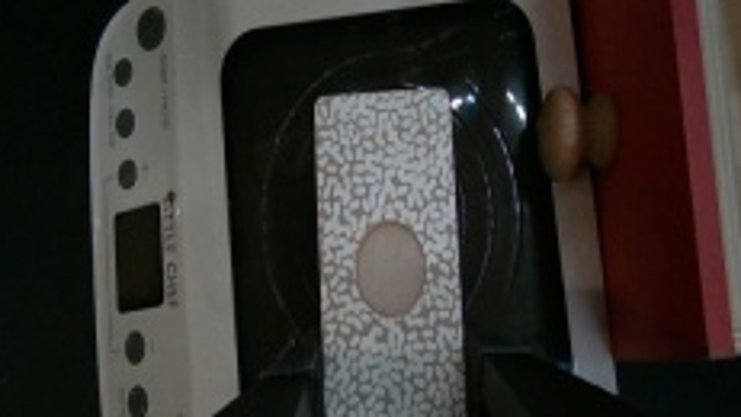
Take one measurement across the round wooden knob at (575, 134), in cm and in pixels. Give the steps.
Physical size: about 2.4 cm
Edges: (537, 134), (617, 134)
Apparent size = 617 - 537 = 80 px
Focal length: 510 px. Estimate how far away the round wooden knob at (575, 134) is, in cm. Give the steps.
Depth = focal length * physical size / apparent size = 510 * 2.4 / 80 = 15.3 cm
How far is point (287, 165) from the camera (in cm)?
18.3
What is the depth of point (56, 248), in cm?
19.4
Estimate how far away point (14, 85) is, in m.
0.201
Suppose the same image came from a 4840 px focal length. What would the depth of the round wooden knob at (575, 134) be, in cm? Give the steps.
Depth = focal length * physical size / apparent size = 4840 * 2.4 / 80 = 145.2 cm
